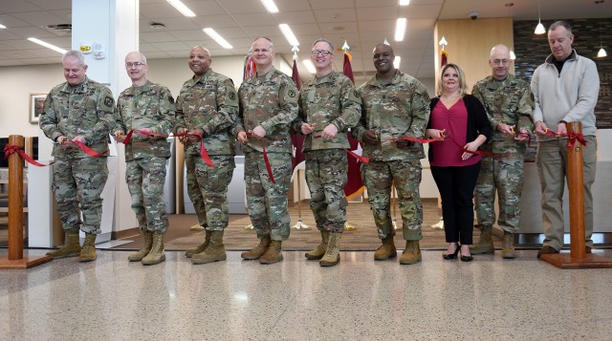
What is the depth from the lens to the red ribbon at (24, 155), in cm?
415.6
